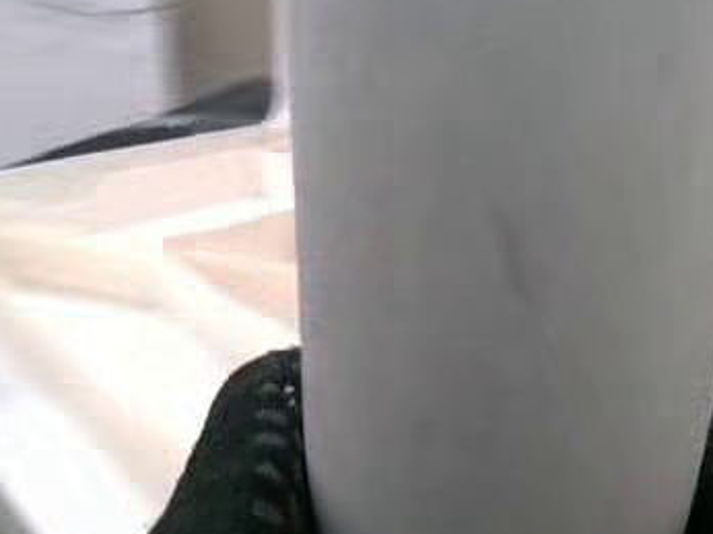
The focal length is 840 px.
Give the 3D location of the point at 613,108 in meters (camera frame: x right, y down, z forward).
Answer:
(0.016, -0.010, 0.052)

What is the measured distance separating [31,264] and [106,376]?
0.080m

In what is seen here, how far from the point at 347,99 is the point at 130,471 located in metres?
0.192

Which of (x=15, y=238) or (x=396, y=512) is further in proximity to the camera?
(x=15, y=238)

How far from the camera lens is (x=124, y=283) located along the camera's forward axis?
1.044ft

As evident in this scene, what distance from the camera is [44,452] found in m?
0.229

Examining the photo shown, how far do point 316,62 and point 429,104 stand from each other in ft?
0.033

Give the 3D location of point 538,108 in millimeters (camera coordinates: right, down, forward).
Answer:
(11, -10, 52)

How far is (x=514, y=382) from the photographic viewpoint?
56 millimetres

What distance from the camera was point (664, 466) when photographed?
2.39 inches

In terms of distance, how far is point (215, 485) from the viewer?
6.7 cm

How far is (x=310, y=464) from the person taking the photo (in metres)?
0.069

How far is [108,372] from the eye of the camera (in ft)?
0.877

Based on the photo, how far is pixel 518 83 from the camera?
0.052 m

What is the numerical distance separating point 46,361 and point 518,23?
0.814ft

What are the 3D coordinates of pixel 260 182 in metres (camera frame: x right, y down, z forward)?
(-0.047, -0.041, 0.420)

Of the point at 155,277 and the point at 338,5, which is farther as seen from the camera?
the point at 155,277

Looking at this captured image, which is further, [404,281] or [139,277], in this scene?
[139,277]

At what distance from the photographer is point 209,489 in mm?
67

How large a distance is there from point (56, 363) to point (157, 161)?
146mm
